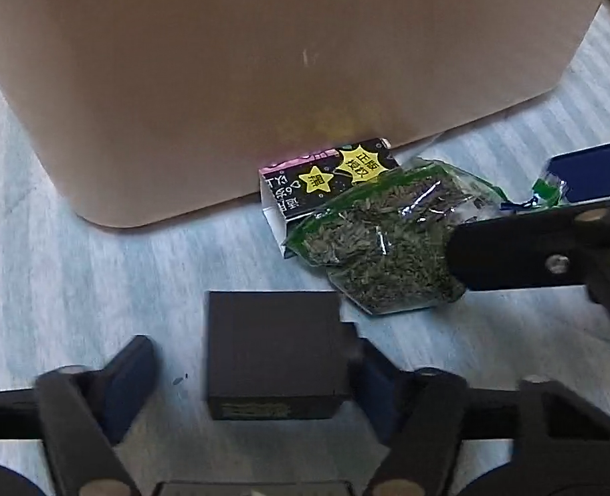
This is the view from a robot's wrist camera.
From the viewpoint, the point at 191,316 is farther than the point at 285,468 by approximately 22mm.
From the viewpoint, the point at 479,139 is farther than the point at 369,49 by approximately 81mm.
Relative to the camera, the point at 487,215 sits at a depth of 149mm.
